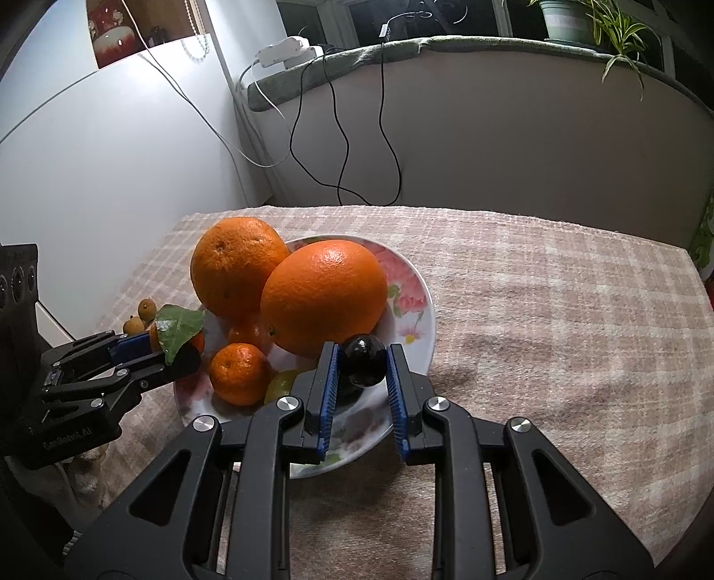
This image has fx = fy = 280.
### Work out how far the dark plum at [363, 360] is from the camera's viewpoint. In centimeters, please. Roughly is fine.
11 cm

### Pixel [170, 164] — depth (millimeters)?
429 mm

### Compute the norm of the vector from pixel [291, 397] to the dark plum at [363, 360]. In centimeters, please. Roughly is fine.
4 cm

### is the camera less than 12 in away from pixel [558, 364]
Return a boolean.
true

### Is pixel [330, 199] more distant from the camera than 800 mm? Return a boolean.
false

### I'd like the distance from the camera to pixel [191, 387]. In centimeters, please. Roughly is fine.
15 cm

